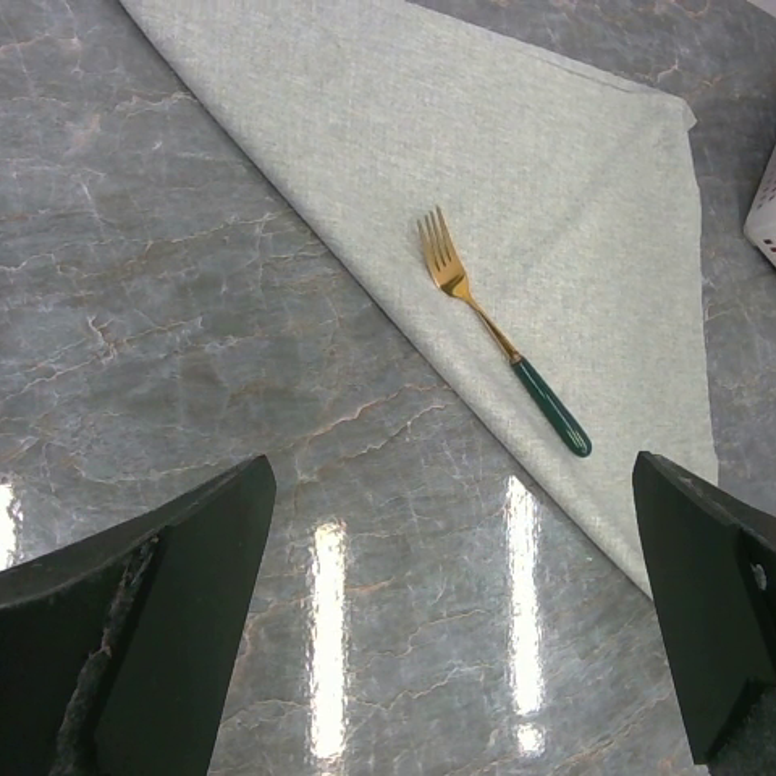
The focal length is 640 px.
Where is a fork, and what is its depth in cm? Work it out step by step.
Position in the image: (443, 262)
Opposite edges: (421, 220), (570, 450)
Apparent span = √((570 − 421)² + (450 − 220)²) = 274 px
Real span ≈ 17.9 cm
Distance = focal length × real span / apparent span = 640 × 17.9 / 274 = 41.8 cm
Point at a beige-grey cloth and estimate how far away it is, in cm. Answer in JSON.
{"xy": [379, 109], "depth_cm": 38.5}
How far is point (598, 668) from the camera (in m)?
0.42
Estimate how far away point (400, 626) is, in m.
0.36
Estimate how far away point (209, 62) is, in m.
0.33
